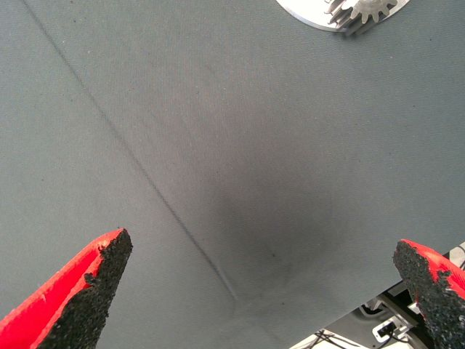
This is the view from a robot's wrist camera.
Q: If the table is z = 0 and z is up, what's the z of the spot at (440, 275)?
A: 6.0 in
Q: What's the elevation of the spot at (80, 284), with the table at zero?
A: 6.1 in
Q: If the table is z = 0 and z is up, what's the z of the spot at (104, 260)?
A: 5.7 in
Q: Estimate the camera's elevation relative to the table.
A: 8.7 in
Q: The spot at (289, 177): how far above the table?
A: 0.0 in
